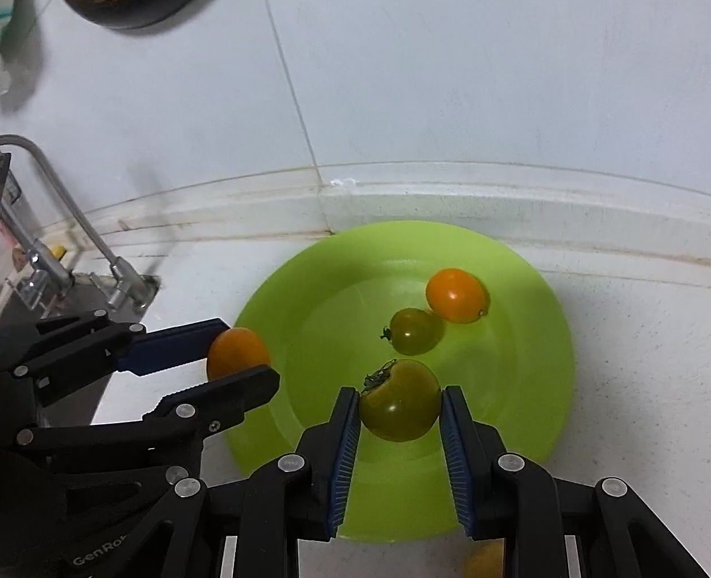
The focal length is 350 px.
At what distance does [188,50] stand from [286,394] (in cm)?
30.4

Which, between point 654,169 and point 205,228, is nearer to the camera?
point 654,169

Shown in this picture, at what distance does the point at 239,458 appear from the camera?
0.162 metres

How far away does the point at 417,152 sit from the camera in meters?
0.266

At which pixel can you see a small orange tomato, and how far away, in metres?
(455, 294), 0.188 metres

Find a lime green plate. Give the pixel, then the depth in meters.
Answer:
(531,332), 0.173 meters

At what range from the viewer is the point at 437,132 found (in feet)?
0.822

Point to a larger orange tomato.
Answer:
(234, 351)

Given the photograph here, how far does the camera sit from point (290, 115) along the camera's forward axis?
10.97 inches

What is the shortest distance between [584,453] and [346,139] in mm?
283

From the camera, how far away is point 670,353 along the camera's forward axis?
0.146 meters

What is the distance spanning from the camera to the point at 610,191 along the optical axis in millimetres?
203

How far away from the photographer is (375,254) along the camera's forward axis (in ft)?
0.787

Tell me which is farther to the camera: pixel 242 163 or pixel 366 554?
pixel 242 163

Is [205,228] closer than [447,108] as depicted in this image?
No

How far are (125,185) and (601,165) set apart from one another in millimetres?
563

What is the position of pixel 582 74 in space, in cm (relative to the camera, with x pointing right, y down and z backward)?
(15.0, -15.3, -17.1)

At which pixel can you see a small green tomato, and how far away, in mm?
[413,330], 189 mm

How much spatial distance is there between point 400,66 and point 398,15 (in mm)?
41

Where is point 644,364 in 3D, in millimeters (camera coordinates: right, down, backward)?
(167, 43, -149)

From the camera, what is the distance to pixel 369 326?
21.1 cm
